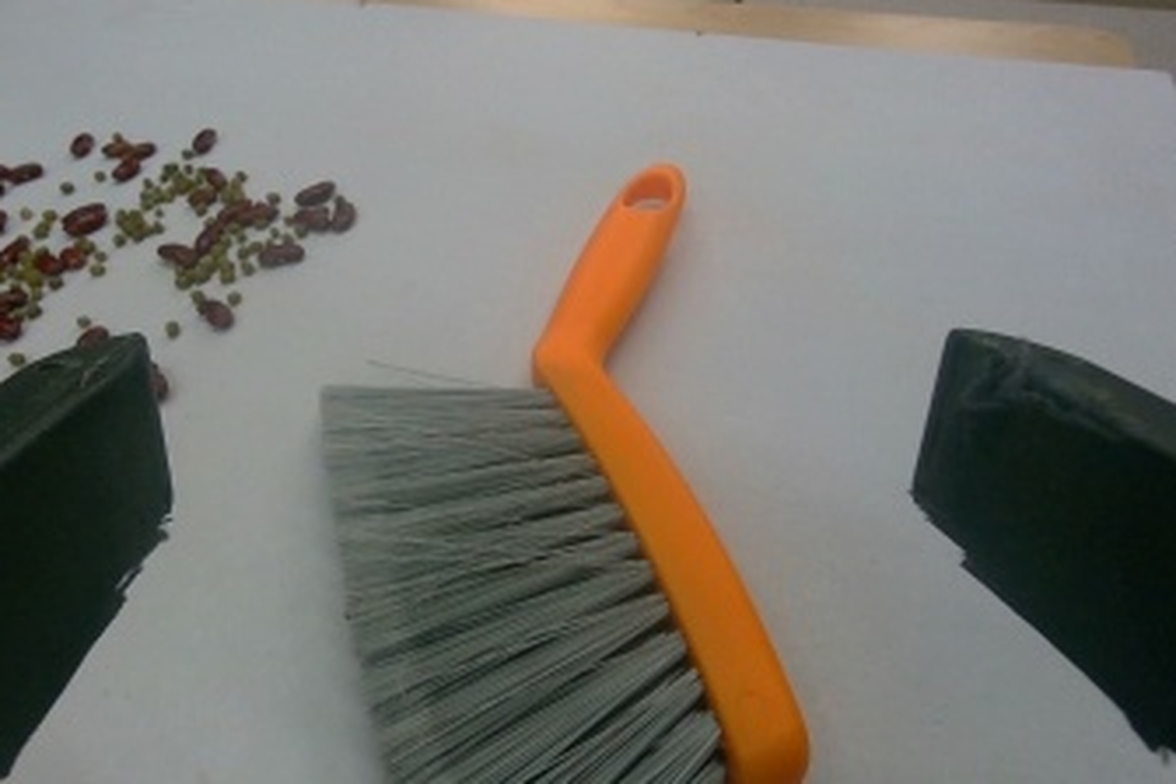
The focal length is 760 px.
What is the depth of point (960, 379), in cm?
7.4
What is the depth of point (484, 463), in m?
0.189
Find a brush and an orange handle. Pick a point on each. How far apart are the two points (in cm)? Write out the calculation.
Brush: pixel (565, 652), depth ~ 15.5 cm
Orange handle: pixel (750, 701), depth ~ 14.0 cm
Difference in the image plane ~ 3.3 cm
Depth difference = 15.5 - 14.0 = 1.5 cm
Straight-line distance = sqrt(difference in the image plane**2 + depth difference**2) = sqrt(3.3**2 + 1.5**2) = 3.6 cm
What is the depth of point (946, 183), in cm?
27.6
